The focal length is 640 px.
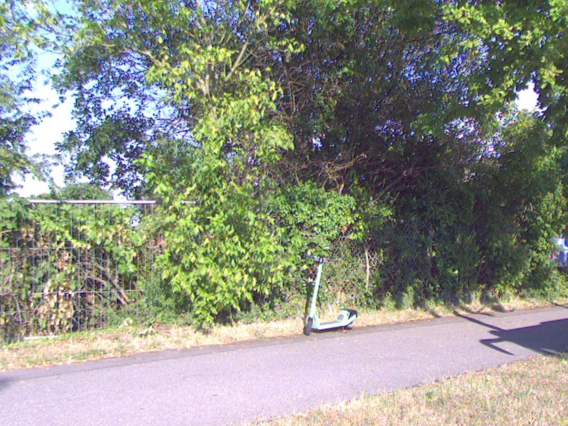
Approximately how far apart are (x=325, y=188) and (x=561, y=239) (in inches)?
357

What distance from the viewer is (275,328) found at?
947 cm

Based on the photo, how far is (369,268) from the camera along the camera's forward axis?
1169 centimetres

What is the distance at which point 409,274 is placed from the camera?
12648 millimetres

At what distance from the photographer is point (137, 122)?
12580mm

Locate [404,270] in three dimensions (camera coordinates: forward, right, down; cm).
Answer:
(1268, 240, 110)

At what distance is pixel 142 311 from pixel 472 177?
8.55 meters

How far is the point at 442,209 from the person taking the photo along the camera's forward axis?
1388 cm

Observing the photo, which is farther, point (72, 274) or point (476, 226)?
point (476, 226)

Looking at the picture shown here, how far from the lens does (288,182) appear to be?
409 inches

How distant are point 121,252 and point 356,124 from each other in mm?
5093

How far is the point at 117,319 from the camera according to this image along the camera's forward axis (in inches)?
360

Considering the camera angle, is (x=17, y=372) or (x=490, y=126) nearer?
(x=17, y=372)

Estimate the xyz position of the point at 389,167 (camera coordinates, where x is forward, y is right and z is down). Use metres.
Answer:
(11.96, 1.95, -0.79)

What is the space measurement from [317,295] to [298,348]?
56.4 inches

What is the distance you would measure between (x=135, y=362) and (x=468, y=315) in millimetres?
7429

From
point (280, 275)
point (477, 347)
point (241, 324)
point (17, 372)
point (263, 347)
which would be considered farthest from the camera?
point (280, 275)

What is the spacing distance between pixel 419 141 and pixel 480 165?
7.16 feet

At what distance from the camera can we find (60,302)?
915cm

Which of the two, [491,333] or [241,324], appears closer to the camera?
[241,324]

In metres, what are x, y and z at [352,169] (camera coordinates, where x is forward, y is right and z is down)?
(11.66, 1.24, -0.74)

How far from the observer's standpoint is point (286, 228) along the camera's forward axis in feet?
32.3

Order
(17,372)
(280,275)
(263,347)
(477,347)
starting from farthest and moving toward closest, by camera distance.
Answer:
1. (280,275)
2. (477,347)
3. (263,347)
4. (17,372)
